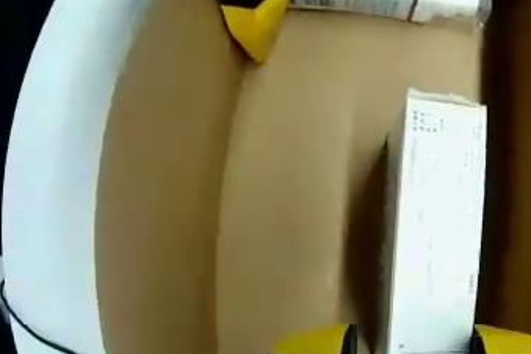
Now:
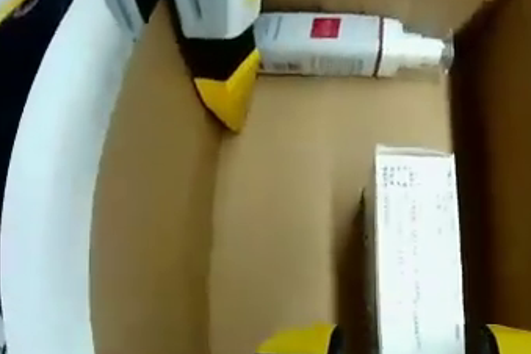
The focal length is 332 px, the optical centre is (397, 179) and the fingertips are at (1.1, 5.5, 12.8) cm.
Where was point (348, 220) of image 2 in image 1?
[368, 164]
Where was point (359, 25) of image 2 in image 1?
out of view
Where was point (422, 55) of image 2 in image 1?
[458, 5]
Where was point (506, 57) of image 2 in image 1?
out of view
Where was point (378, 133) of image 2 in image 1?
[407, 78]
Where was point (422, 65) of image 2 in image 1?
[457, 14]
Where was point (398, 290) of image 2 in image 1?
[415, 239]
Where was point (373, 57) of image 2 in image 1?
[409, 0]
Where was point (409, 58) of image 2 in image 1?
[445, 7]
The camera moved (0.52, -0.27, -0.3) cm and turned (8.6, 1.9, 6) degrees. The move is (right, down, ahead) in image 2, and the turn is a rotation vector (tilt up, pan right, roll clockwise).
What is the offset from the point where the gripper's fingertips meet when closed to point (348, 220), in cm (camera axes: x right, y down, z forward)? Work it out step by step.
Same point in image 1: (368, 164)
Lens distortion: small
With the camera's turn undone = (368, 164) rotated by (-8.6, -1.9, -6) degrees = (358, 218)
Parallax in x = 358 - 348 = 10 px
Pixels from centre = 358 - 397 = -39 px
Depth = (focal length * move right - pixels from centre * move ahead) / parallax = (332 * 0.52 - (-39) * (-0.3)) / 10 = (172.64 - 11.7) / 10 = 160.94 / 10 = 16.1 cm
Right of the camera = (x - centre x) * depth / focal length = (348 - 397) * 16.1 / 332 = -2.4 cm
Down from the camera = (y - centre y) * depth / focal length = (220 - 179) * 16.1 / 332 = 2.0 cm
From the fingertips = (right, down, depth) - fingertips = (-2.4, 2.0, 16.1) - (1.1, 5.5, 12.8) = (-3.5, -3.5, 3.3) cm
Is that point where the fingertips would close? no
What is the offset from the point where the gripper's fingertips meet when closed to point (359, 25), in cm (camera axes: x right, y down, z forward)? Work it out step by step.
Same point in image 1: out of view, so can't triangulate
Depth by eye ≈ 16.4 cm
Right of the camera ≈ -2.1 cm
Down from the camera ≈ -8.3 cm
From the fingertips = (right, down, depth) - fingertips = (-2.1, -8.3, 16.4) - (1.1, 5.5, 12.8) = (-3.2, -13.8, 3.6) cm
Is that point where the fingertips would close? no
